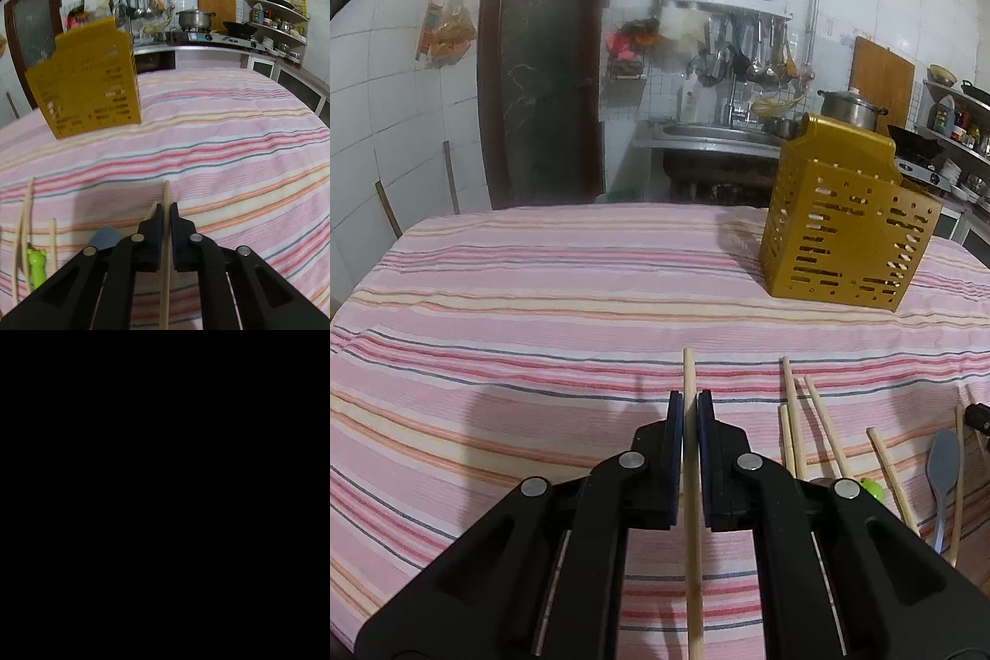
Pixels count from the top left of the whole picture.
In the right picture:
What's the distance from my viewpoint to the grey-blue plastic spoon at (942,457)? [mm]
About 140 mm

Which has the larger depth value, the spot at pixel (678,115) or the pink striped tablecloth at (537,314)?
The spot at pixel (678,115)

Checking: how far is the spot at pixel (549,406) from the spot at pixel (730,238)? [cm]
About 25.9 cm

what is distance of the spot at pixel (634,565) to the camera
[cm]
About 11.9 cm

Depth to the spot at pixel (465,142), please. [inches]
About 46.8 in

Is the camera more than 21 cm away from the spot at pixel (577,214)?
Yes

